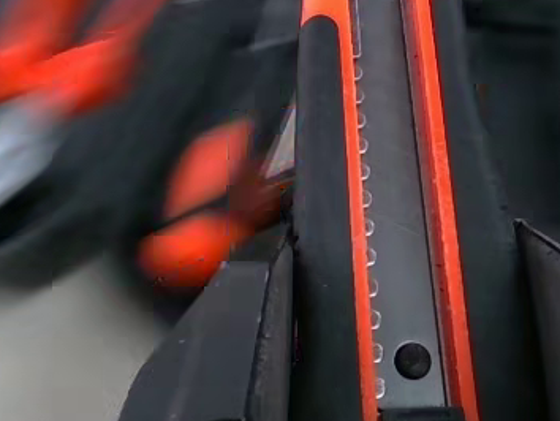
Compare the depth of the spot at (304,100) and the spot at (81,75); which is closer to the camera? The spot at (304,100).
Estimate the camera's range to the spot at (287,266). In cm, please. 8.3 centimetres.
Find the distance between the spot at (170,24) and the camera. In cm, please. 21.6 centimetres.
Now determine: the spot at (19,143) or the spot at (440,246), which is farther from the camera? The spot at (19,143).
Tell me how far into the scene the spot at (405,181) sits, measured from the camera. In cm, please. 9.3 centimetres.
